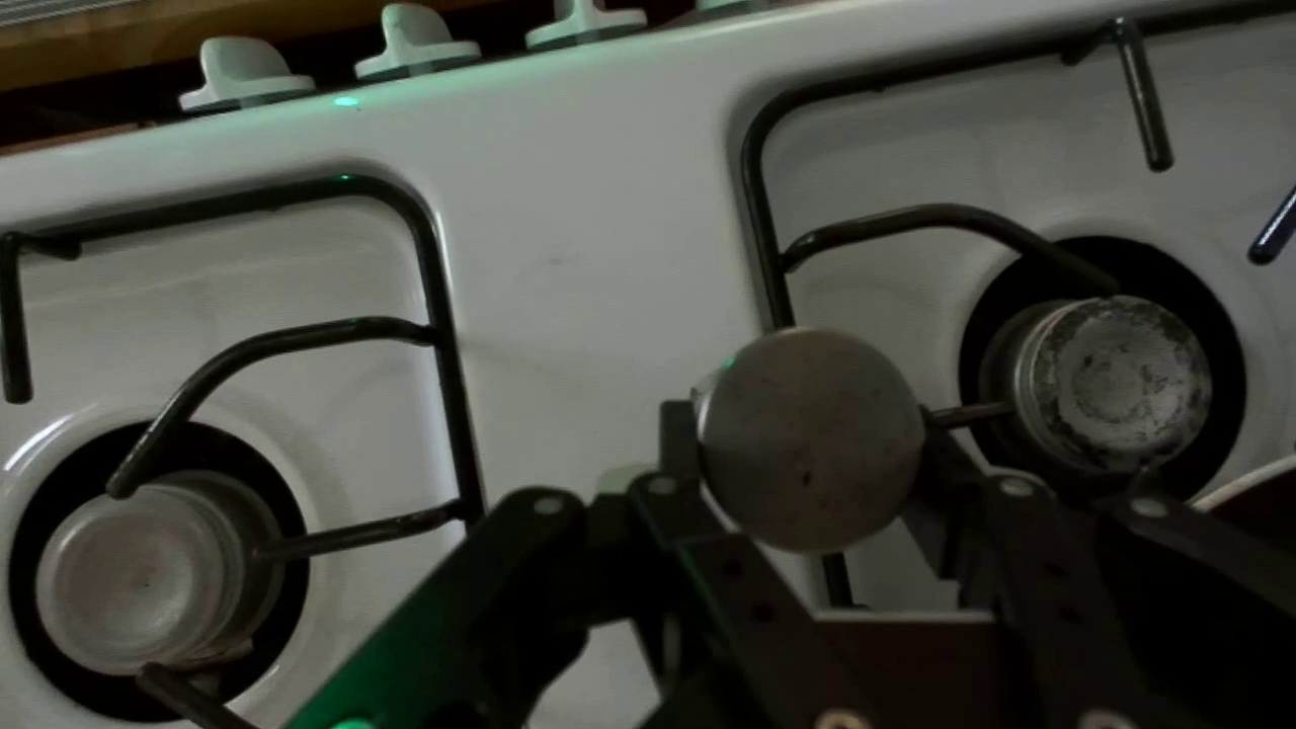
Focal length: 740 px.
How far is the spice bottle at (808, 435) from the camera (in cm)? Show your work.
True span ≈ 4.3 cm
Endpoints: (760, 339), (861, 540)
Span in the image = √((861 − 760)² + (540 − 339)²) = 225 px
Depth = focal length × true span ÷ span in the image = 740 × 4.3 ÷ 225 = 14.1 cm
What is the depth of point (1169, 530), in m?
0.111
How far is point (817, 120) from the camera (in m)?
0.256
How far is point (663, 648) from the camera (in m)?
0.109
